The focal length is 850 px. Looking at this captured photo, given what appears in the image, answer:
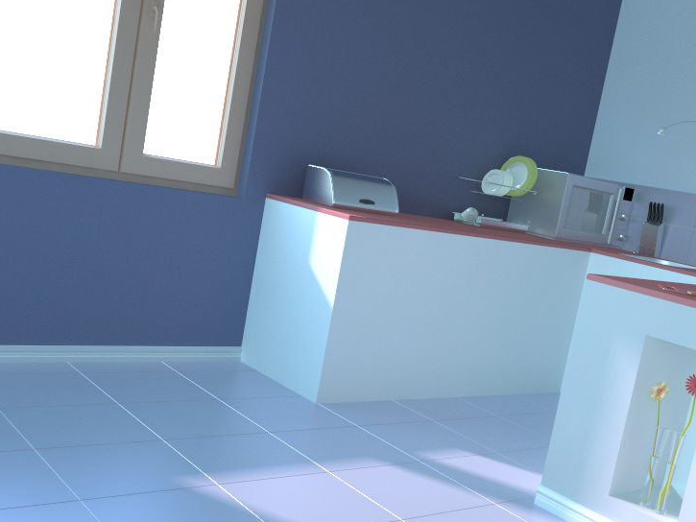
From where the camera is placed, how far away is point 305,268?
11.3 ft

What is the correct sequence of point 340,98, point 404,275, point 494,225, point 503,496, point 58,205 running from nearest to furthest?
1. point 503,496
2. point 58,205
3. point 404,275
4. point 340,98
5. point 494,225

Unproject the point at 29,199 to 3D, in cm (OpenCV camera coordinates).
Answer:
(-114, -22, 313)

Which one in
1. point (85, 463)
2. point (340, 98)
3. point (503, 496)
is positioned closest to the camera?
point (85, 463)

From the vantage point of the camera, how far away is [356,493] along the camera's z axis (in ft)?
8.15

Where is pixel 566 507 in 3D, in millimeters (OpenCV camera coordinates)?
(669, 753, 2546)

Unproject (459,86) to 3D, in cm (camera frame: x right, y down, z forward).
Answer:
(56, -87, 426)

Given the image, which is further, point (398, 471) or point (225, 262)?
point (225, 262)

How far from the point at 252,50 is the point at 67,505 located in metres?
2.11

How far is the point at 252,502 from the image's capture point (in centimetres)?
230

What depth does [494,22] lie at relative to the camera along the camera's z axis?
4317 millimetres

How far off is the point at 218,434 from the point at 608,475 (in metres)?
1.24

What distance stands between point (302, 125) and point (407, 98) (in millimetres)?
605

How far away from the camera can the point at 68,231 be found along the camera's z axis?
324cm

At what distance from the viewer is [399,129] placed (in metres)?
4.09

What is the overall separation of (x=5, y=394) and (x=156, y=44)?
142cm

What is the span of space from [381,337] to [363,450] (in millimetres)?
685

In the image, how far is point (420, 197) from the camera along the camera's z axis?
14.0 ft

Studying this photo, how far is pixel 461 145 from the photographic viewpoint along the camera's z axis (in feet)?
14.3

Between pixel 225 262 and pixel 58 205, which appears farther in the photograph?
pixel 225 262

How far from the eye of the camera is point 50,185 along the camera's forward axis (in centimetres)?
317

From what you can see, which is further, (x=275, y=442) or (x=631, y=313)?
(x=275, y=442)

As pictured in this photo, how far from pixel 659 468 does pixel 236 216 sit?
6.48ft
